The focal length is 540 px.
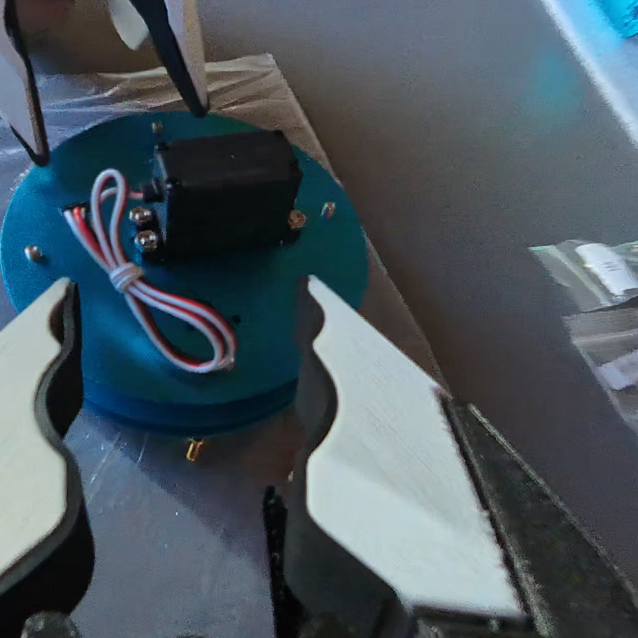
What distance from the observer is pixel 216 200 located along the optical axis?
15.2 cm

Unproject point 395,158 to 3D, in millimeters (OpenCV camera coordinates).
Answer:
(32, -79, 285)

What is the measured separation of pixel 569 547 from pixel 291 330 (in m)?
0.103

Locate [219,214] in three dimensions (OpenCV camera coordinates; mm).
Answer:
(-31, -31, 157)

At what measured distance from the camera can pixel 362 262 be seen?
18.9cm

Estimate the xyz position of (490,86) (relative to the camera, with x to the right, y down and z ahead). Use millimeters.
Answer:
(87, -128, 334)

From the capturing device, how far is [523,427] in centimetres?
21.9

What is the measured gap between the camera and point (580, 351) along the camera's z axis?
0.245 m

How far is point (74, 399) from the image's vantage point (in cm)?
9.8

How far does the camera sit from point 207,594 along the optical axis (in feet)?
0.520

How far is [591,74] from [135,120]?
280mm

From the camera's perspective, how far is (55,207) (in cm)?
16.6

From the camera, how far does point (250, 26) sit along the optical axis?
320mm

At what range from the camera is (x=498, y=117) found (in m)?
0.320
